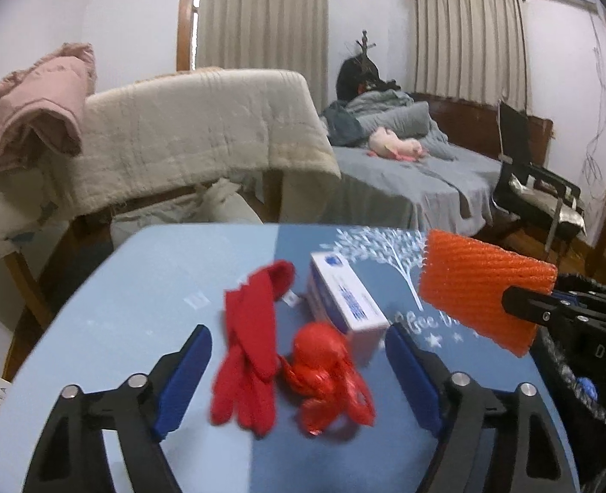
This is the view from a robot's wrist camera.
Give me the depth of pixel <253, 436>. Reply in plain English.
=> The distance from the camera to pixel <253, 436> comes out to 149 mm.
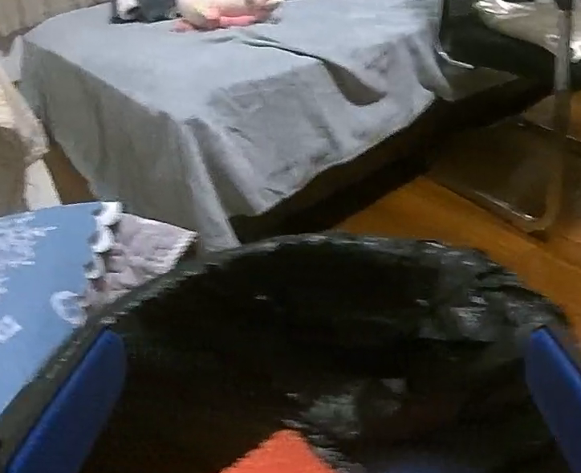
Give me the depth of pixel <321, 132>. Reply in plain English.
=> The distance from the camera to pixel <321, 132> comes out to 1054 mm.
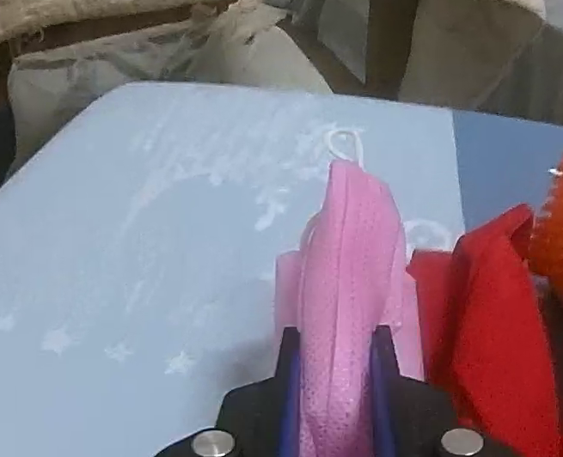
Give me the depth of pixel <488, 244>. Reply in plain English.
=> The distance from the camera to pixel <488, 244> comes out to 187 mm.
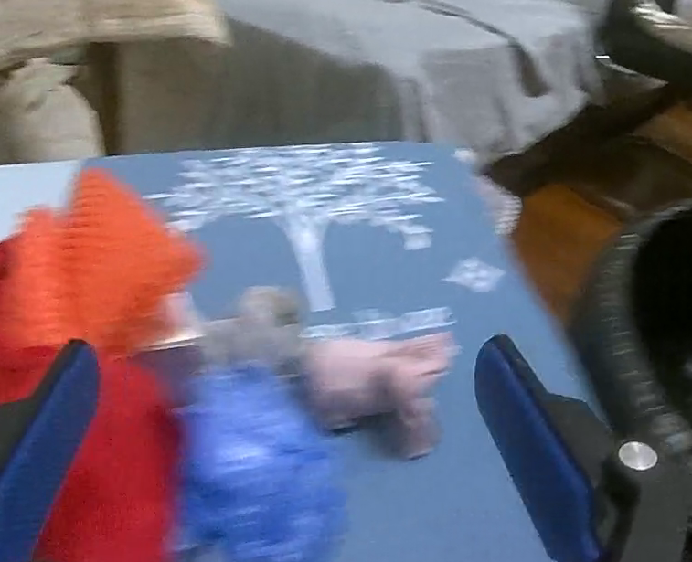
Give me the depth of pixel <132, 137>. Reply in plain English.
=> The distance from the camera to pixel <132, 137> comes out to 735 mm.
